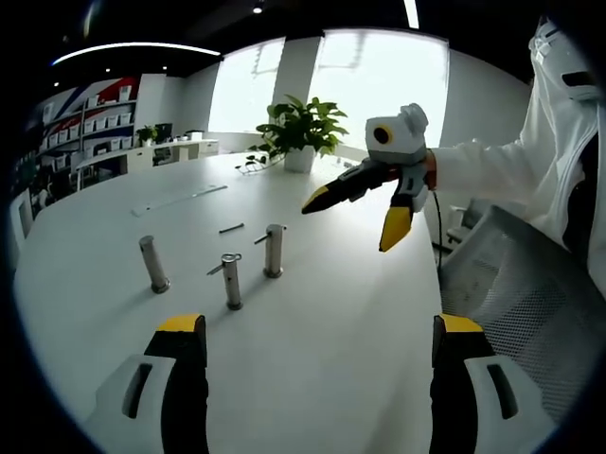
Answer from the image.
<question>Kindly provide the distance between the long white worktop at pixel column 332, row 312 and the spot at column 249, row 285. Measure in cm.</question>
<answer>distance from the long white worktop at pixel column 332, row 312 to the spot at column 249, row 285 is roughly 10.3 centimeters</answer>
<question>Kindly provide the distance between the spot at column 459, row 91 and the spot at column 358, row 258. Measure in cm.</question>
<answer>distance from the spot at column 459, row 91 to the spot at column 358, row 258 is roughly 261.6 centimeters</answer>
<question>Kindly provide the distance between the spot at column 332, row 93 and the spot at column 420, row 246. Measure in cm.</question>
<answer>distance from the spot at column 332, row 93 to the spot at column 420, row 246 is roughly 258.2 centimeters</answer>
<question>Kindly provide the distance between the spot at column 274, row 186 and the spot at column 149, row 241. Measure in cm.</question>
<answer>distance from the spot at column 274, row 186 to the spot at column 149, row 241 is roughly 48.7 centimeters</answer>
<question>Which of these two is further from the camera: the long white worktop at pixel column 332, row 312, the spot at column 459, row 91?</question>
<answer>Measured from the camera, the farther of the long white worktop at pixel column 332, row 312 and the spot at column 459, row 91 is the spot at column 459, row 91.</answer>
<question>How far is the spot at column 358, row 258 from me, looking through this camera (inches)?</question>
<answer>Seen from the camera, the spot at column 358, row 258 lies at a depth of 12.6 inches.</answer>
